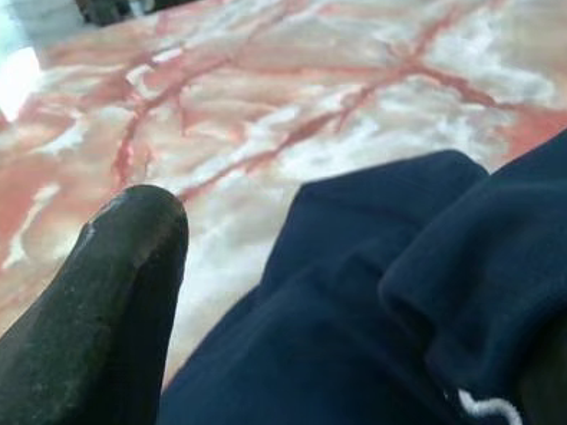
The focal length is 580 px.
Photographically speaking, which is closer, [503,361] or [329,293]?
[503,361]

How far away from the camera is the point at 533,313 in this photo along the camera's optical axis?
72mm

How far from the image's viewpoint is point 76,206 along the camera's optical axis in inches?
12.42

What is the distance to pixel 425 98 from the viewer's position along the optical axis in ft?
1.067

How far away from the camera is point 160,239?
88 millimetres

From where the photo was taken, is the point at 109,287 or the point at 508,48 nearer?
the point at 109,287

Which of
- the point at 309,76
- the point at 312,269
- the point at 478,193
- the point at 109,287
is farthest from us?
the point at 309,76

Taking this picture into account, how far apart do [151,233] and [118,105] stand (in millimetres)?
346

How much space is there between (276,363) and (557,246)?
0.084 metres

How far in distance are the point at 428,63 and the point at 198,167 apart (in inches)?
6.26

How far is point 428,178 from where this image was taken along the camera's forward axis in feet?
0.620

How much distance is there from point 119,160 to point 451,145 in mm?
190

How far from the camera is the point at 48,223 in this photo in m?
0.308

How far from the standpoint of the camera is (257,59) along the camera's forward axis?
42.1 cm

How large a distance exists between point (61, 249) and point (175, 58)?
0.730 feet

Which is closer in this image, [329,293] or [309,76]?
[329,293]

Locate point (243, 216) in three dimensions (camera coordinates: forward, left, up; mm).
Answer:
(275, 19, -2)

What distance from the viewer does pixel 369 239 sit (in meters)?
0.185

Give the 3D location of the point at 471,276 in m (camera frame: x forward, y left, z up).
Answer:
(0.086, -0.028, -0.010)

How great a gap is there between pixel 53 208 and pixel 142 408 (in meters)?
0.266

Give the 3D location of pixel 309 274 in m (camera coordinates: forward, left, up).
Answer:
(0.176, -0.008, -0.019)

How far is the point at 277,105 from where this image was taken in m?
0.356

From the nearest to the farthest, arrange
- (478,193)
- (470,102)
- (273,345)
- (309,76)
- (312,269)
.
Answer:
(478,193) → (273,345) → (312,269) → (470,102) → (309,76)
